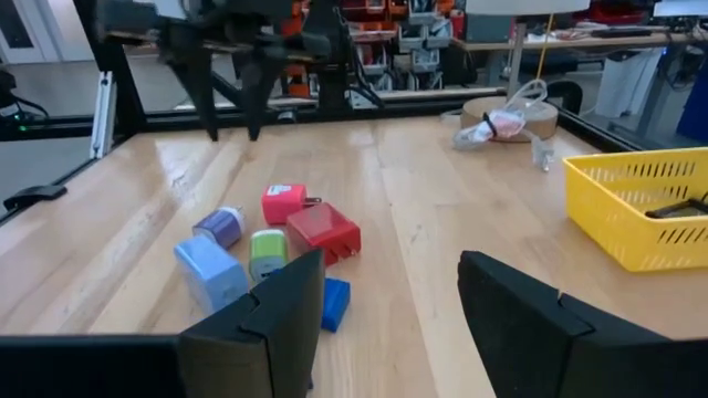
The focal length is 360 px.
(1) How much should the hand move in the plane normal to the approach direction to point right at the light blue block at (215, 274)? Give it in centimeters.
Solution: left 10.3 cm, down 7.2 cm
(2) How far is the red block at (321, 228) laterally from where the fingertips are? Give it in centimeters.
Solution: left 4.0 cm
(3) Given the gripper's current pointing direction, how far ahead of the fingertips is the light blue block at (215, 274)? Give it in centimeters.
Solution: roughly 10.6 cm
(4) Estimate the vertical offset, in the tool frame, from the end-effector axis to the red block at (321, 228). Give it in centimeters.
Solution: down 7.5 cm
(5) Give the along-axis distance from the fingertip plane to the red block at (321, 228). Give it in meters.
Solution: roughly 0.183 m
